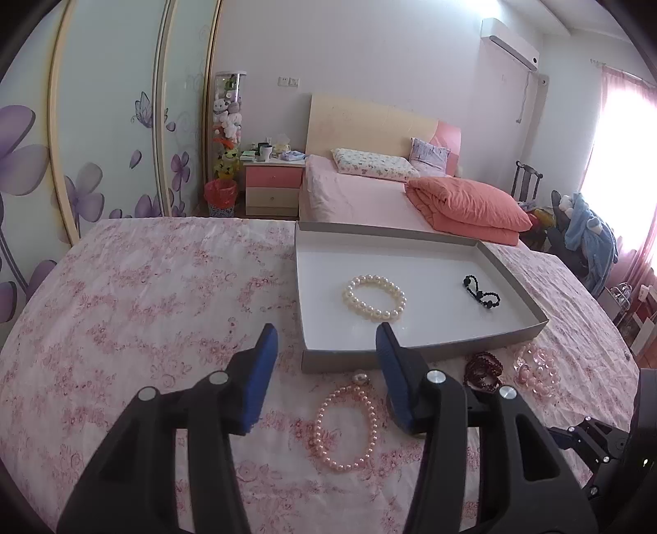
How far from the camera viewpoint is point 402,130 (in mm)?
1947

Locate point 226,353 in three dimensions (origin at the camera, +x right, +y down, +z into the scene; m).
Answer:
(-0.088, 0.075, 0.201)

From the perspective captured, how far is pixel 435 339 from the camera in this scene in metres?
0.245

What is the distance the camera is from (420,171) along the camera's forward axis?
192.6 centimetres

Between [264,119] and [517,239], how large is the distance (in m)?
2.096

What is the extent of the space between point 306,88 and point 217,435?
88.65 inches

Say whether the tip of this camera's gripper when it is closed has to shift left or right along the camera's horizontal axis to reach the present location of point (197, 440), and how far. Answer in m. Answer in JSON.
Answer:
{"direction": "left", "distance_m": 0.034}

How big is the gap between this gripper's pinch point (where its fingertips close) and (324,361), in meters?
0.069

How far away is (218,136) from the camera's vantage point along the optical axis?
166.5cm

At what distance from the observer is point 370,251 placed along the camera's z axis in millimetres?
360

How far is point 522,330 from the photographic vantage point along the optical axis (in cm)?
22.4

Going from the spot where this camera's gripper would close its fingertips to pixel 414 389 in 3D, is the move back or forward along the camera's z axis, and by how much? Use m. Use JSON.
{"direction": "back", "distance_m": 0.059}

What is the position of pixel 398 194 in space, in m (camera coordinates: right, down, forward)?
(0.467, -0.481, 1.559)

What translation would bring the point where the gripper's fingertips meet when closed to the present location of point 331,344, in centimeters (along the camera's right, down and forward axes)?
(0.4, 3.6, 9.6)

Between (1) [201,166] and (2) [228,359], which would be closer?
(2) [228,359]

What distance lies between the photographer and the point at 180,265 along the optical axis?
28.2 centimetres

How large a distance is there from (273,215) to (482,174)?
2340 mm

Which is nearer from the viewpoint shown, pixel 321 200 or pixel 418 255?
pixel 418 255

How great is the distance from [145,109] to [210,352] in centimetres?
135.3

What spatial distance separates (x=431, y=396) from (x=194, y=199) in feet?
6.946

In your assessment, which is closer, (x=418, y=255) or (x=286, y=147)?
(x=418, y=255)

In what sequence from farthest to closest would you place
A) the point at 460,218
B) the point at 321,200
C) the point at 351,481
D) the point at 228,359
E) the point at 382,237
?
the point at 321,200 > the point at 460,218 > the point at 382,237 > the point at 228,359 > the point at 351,481

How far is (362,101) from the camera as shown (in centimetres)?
177.3

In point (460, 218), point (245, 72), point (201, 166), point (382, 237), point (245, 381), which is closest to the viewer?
point (245, 381)

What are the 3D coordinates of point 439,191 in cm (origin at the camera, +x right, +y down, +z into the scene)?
(58.7, -40.1, 118.3)

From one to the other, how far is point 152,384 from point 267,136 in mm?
2162

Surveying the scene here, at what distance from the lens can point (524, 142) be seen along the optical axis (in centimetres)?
212.4
